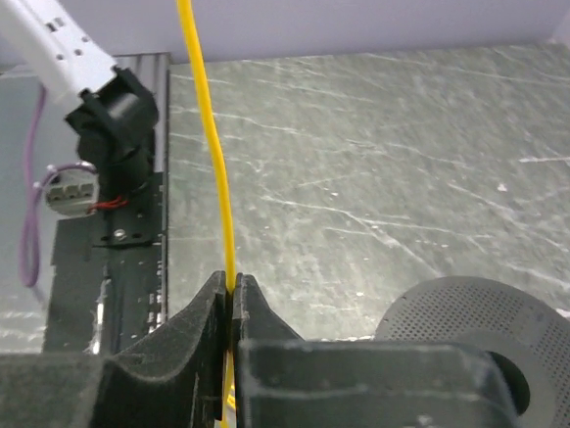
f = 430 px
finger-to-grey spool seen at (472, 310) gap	31cm.
